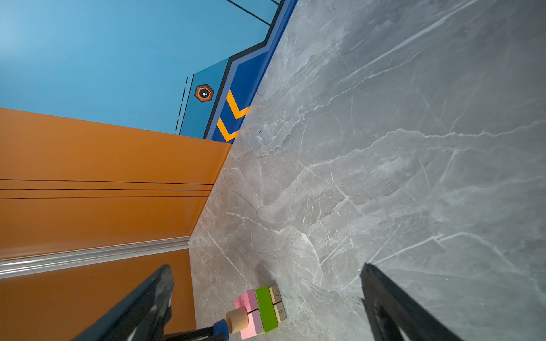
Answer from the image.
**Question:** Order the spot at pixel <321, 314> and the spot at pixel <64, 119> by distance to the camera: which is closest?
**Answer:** spot at pixel <321, 314>

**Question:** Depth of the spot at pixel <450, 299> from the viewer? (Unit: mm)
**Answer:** 168

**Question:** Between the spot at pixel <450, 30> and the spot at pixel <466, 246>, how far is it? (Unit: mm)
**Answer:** 184

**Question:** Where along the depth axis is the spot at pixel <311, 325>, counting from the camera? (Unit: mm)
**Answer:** 289

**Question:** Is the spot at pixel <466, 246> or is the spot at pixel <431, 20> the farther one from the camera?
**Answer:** spot at pixel <431, 20>

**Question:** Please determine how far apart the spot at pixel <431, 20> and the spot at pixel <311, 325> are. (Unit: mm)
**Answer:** 389

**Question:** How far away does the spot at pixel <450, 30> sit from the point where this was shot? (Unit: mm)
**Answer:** 180

